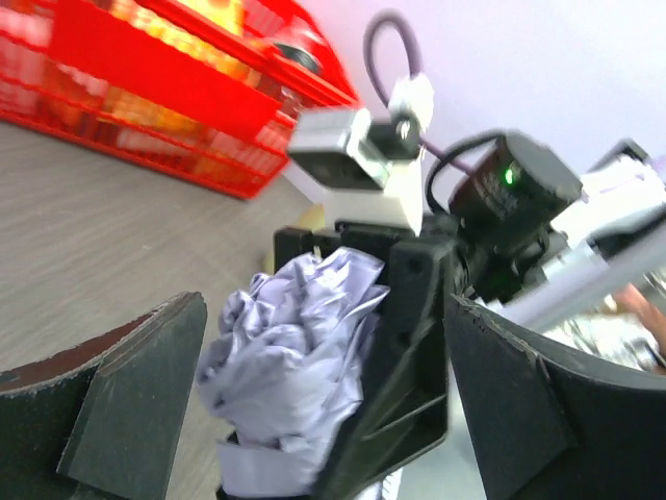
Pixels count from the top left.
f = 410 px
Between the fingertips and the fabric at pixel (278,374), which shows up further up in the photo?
the fingertips
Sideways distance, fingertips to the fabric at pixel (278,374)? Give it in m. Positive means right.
-0.018
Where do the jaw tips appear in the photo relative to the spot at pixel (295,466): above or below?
above
